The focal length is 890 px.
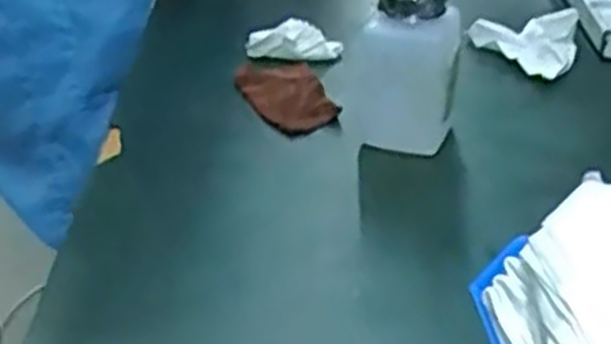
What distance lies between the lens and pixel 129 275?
45.0 cm

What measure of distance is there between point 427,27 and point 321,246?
0.14 meters

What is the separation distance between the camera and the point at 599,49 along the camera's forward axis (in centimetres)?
64.4

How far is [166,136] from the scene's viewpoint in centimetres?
58.0

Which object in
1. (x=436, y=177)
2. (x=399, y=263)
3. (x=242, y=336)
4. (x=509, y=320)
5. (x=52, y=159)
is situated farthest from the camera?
(x=52, y=159)

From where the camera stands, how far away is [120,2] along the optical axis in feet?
3.18

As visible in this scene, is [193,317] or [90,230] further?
[90,230]

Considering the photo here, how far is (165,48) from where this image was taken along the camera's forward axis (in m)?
0.71

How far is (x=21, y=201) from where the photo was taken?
103.1 centimetres

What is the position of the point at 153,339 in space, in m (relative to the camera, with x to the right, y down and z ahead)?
(-0.072, 0.079, 0.421)

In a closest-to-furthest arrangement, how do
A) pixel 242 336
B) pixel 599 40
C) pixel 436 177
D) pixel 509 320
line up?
pixel 509 320
pixel 242 336
pixel 436 177
pixel 599 40

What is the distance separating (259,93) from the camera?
606 mm

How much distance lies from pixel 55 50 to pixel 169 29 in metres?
0.26

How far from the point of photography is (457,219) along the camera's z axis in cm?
50.6

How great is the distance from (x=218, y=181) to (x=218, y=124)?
0.234ft

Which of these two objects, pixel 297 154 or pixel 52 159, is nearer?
pixel 297 154

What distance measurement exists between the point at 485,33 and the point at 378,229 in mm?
236

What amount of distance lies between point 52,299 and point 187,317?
6.8cm

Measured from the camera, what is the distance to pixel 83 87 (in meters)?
0.96

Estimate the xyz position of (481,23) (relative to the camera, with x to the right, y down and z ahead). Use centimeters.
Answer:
(13.3, -11.2, 67.3)

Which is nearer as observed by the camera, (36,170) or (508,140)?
(508,140)

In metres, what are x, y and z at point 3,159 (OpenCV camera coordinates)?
(-0.349, -0.014, 1.035)

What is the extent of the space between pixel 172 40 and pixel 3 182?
0.41 metres
